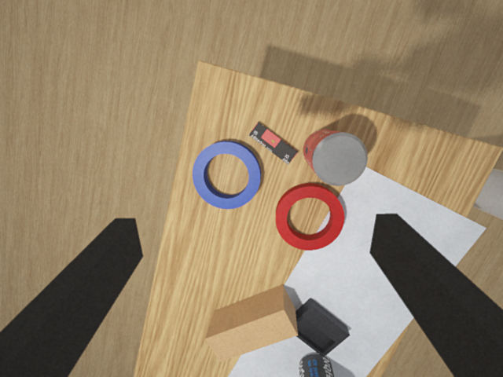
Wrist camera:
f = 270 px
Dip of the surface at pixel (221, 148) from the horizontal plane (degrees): 0
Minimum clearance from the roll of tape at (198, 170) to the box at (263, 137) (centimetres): 1.9
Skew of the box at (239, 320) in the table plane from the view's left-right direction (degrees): 27
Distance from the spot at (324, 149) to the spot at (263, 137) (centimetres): 13.6
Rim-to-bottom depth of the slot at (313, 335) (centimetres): 1.1
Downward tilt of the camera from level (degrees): 75
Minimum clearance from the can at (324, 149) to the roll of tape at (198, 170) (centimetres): 7.5
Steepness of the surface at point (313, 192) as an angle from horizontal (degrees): 0
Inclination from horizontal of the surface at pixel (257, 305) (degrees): 90
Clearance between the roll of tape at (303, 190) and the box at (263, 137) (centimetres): 4.0
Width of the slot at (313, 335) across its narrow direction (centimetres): 3.6
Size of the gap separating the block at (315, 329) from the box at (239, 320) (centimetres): 0.7
